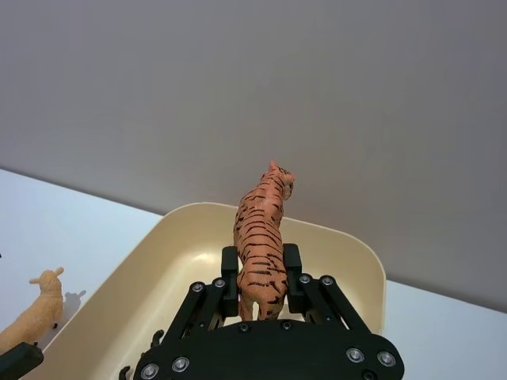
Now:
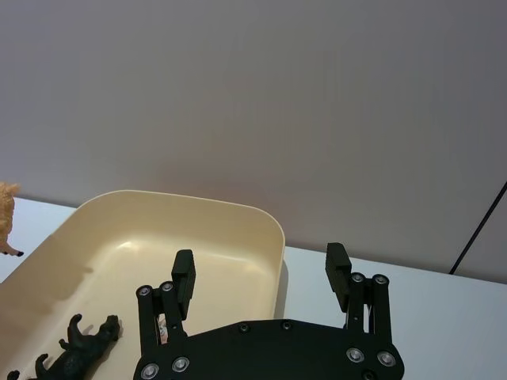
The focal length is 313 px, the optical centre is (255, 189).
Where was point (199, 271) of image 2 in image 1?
hidden
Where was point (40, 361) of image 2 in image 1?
[123, 373]
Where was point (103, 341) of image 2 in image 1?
hidden
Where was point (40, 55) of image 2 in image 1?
[140, 60]
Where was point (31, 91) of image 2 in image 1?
[125, 95]
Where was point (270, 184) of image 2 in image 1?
[368, 210]
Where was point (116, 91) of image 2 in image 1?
[211, 99]
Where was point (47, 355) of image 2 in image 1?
[129, 367]
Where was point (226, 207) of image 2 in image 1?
[317, 231]
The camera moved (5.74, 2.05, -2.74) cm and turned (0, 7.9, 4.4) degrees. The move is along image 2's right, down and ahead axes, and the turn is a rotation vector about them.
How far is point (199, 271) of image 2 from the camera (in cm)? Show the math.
Same point in image 1: hidden, so can't triangulate
Depth by eye ≈ 38.9 cm
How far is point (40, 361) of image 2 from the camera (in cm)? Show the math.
Same point in image 1: (123, 373)
Lens distortion: small
Without the rotation = (123, 373) rotated by (0, -7.9, -4.4) degrees = (85, 398)
Disparity in x = 85 - 40 = 45 px
Pixels from centre = 85 - 255 = -170 px
Depth = (focal length * move right - pixels from centre * move ahead) / disparity = (313 * 5.74 - (-170) * (-2.74)) / 45 = (1796.62 - 465.8) / 45 = 1330.82 / 45 = 29.6 cm
